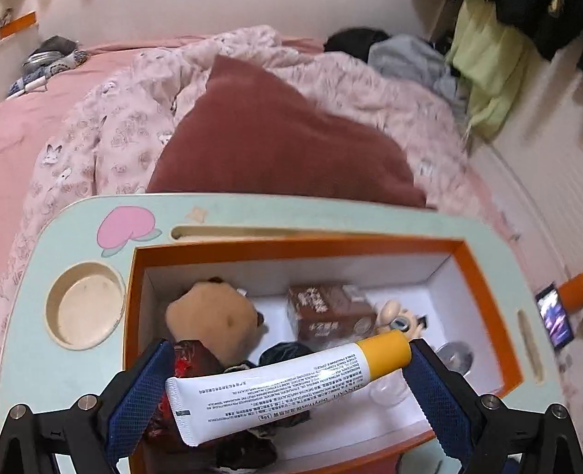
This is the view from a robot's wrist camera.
Depth estimate for the spot at pixel (133, 90), please. Measure in cm. Reply in plain English.
Answer:
The spot at pixel (133, 90) is at a depth of 47.9 centimeters.
Determine whether the orange box at (492, 317) or the spot at pixel (258, 378) is closer to the camera. Reply in plain English.
Answer:
Of the spot at pixel (258, 378) and the orange box at (492, 317), the one nearer the lens is the spot at pixel (258, 378).
Where in the image do you see a brown carton, and how far from the camera (in cm)?
Answer:
(325, 313), 17.2 centimeters
Point to a dark red pillow, then give the depth in cm.
Answer:
(283, 136), 28.8 centimeters
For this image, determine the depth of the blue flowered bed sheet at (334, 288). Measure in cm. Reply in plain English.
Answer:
I'd need a view that shows the blue flowered bed sheet, and this one doesn't.
Give a pixel on a yellow cap, and its distance along the optical axis in cm.
Answer:
(386, 354), 9.4 centimeters
